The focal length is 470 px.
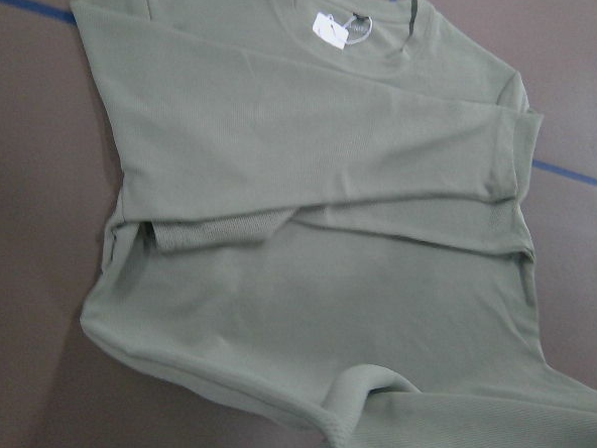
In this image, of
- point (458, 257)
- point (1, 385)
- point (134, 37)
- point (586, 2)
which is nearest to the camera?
point (1, 385)

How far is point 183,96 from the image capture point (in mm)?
443

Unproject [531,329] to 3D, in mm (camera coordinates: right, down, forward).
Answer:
(296, 134, 589)

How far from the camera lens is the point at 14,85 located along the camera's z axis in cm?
38.8

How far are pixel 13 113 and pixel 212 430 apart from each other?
12.48 inches

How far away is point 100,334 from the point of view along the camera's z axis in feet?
1.278

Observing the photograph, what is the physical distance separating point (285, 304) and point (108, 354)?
0.164 meters

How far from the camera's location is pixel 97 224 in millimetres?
399

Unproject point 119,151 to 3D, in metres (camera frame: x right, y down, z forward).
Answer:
(-0.157, -0.063, 0.414)

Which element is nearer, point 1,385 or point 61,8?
point 1,385

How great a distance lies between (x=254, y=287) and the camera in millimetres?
448

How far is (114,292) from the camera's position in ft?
1.304

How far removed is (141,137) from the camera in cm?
42.3

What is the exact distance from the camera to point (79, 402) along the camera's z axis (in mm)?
378

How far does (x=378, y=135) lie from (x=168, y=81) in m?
0.231

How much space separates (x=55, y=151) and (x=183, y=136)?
10.7 centimetres

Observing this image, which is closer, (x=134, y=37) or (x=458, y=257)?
(x=134, y=37)

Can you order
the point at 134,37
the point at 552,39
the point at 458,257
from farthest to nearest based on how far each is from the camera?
1. the point at 552,39
2. the point at 458,257
3. the point at 134,37

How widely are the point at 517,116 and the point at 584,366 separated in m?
0.347

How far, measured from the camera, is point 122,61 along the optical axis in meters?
0.420

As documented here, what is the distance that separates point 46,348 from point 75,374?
0.031m

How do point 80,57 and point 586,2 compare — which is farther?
point 586,2

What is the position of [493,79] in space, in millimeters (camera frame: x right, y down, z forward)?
(256, -190, 612)
